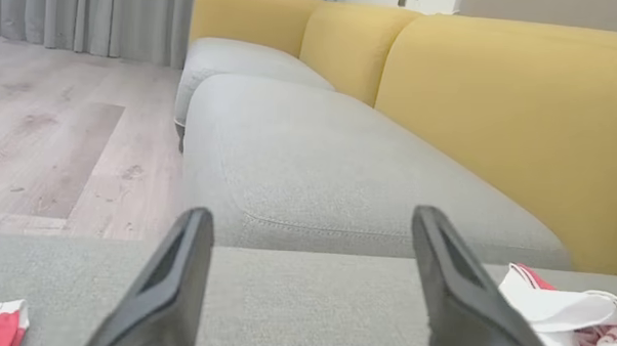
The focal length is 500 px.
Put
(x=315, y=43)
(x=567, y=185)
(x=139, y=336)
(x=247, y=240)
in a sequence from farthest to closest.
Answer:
(x=315, y=43) > (x=567, y=185) > (x=247, y=240) > (x=139, y=336)

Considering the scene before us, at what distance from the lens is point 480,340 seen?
75mm

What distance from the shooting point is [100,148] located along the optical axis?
1681 millimetres

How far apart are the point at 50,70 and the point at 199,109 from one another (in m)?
1.801

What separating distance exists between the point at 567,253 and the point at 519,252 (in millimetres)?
131

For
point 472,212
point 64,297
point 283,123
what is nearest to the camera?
point 64,297

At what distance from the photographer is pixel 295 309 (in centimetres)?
35.7

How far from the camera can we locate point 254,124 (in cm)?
96.5

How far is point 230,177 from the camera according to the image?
0.730 m

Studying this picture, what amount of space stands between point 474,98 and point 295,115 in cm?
43.0

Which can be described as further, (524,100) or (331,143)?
(524,100)

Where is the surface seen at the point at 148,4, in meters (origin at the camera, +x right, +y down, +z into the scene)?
(-1.087, -1.145, 3.407)

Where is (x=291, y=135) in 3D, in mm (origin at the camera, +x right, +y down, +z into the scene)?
(-30, -68, 913)

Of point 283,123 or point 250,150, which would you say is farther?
point 283,123

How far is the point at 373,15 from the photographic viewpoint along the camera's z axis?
191.6 centimetres

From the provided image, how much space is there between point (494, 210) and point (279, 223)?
36.7cm

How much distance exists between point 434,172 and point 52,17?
125.74 inches

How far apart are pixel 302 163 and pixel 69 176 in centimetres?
92.4

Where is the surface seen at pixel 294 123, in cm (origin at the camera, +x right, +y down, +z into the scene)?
(-2.7, -9.8, 99.2)

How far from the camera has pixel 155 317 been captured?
0.248 ft

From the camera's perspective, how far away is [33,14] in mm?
3244

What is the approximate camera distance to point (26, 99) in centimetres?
205.1

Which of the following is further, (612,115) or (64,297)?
(612,115)
